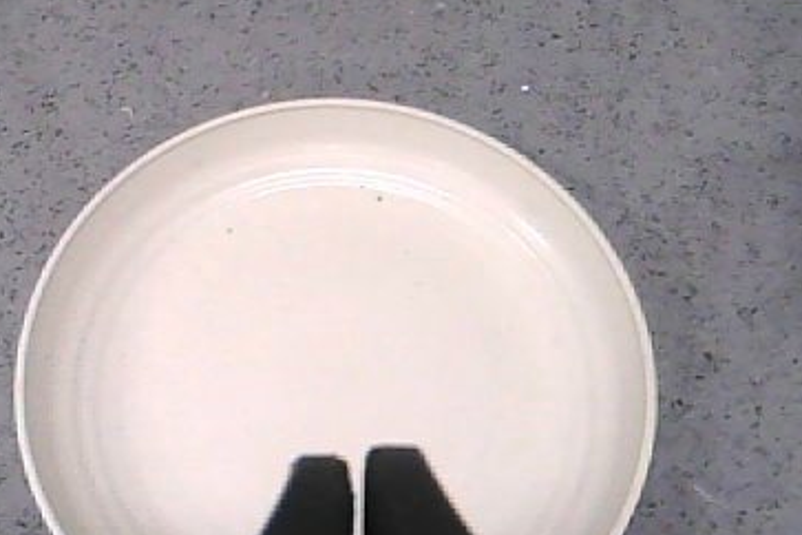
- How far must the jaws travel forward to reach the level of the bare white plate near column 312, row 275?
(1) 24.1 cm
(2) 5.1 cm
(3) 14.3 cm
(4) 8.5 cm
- (1)
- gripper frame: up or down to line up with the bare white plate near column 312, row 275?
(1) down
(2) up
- (1)
